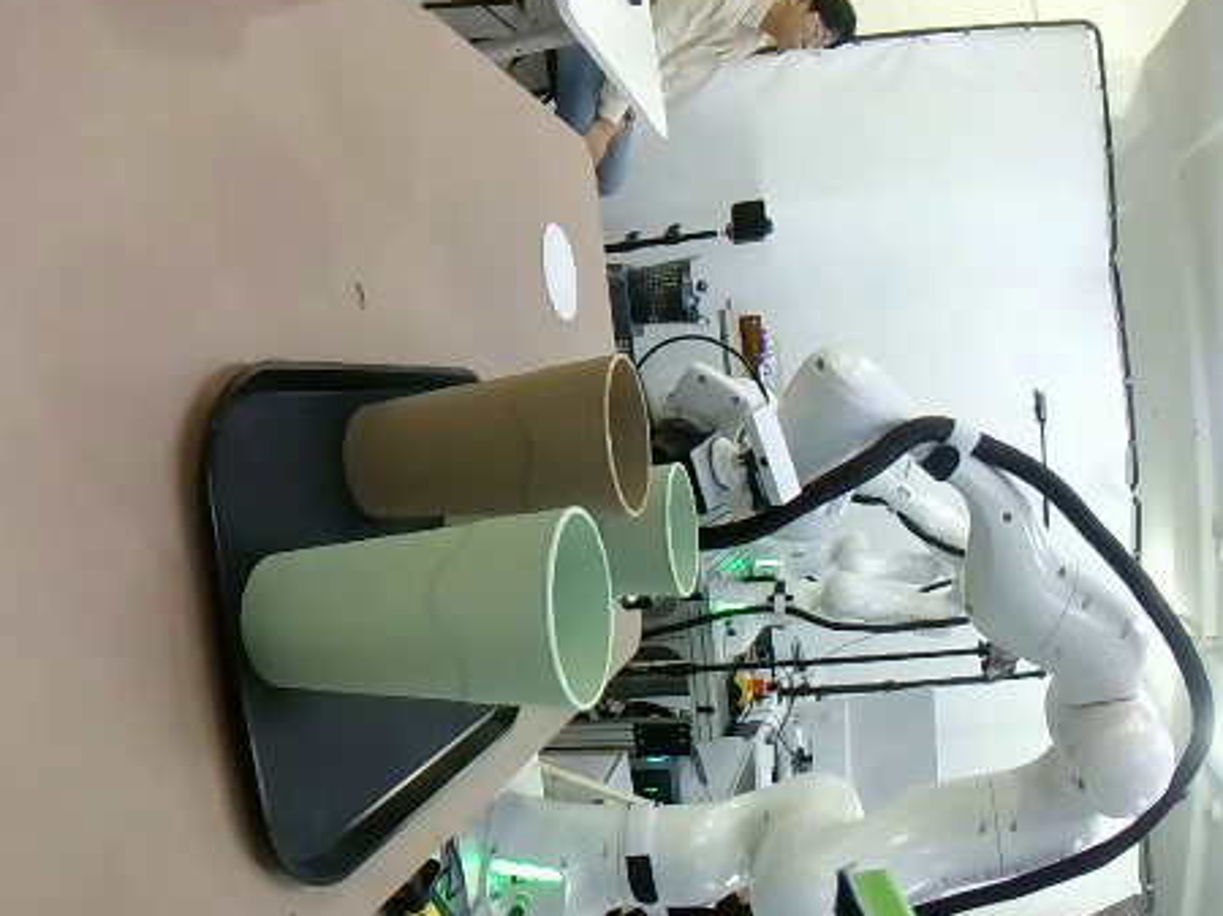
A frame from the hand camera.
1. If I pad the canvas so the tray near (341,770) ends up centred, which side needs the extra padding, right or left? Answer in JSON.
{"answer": "left"}
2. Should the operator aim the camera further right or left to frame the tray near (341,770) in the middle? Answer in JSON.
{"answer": "left"}
